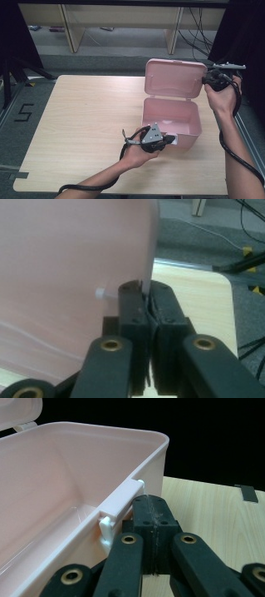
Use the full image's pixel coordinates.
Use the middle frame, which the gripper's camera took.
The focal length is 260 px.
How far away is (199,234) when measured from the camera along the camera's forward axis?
145.6cm

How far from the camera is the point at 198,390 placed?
0.208 ft

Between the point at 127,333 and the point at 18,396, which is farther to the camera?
the point at 127,333

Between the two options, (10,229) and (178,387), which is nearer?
(178,387)

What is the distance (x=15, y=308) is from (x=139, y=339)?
0.140m

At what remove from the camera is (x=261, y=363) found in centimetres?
101.1

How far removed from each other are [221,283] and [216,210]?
134.7 centimetres

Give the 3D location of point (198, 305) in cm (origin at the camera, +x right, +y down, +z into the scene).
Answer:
(9.6, 1.0, 39.2)

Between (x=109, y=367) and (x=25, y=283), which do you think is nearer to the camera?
(x=109, y=367)

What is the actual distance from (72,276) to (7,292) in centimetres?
5.4

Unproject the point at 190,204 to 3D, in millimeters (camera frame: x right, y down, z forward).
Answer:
(366, -593, 1639)

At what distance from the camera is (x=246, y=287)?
123.4cm

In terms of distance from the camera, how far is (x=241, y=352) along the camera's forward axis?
1.038 m

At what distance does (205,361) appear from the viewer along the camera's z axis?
6.6 centimetres

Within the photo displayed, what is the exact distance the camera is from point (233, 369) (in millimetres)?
63

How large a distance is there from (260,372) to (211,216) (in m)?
0.950

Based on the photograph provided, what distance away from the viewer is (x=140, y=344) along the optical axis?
78 mm

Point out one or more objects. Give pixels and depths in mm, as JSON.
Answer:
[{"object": "lid", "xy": [15, 230], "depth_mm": 165}]
